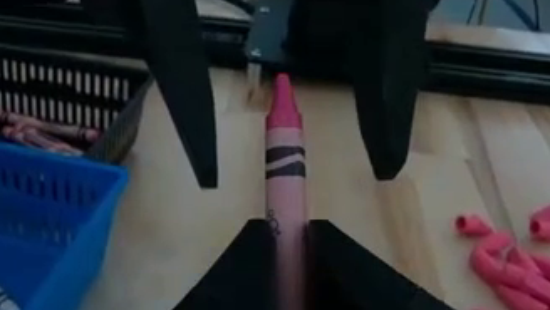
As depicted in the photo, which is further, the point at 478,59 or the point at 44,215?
the point at 478,59

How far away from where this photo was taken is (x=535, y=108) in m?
0.490

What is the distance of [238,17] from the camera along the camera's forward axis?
58.0cm

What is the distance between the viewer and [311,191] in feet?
1.175

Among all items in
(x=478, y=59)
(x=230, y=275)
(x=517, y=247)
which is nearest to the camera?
(x=230, y=275)

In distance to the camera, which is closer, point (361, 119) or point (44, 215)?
point (361, 119)

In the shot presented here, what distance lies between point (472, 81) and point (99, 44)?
13.18 inches

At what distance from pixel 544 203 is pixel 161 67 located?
33.4 centimetres

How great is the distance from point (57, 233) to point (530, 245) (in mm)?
275

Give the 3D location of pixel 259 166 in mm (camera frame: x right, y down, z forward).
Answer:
(-12, 8, 375)

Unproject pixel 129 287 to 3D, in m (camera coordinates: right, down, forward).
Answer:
(-0.074, 0.068, 0.275)

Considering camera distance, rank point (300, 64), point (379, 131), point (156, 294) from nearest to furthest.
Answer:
point (379, 131), point (156, 294), point (300, 64)

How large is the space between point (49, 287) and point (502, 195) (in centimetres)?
29.8

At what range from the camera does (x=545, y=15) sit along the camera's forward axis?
3243 millimetres

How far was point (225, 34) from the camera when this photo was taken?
0.512 metres

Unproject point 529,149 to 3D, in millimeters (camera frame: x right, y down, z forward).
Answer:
(194, -4, 430)

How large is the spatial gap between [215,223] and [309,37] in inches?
8.55

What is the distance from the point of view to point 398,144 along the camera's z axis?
0.117 m

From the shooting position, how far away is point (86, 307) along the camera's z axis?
26.2 cm

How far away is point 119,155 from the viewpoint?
340 millimetres

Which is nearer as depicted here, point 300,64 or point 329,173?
point 329,173

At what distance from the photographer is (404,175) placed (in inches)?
15.10
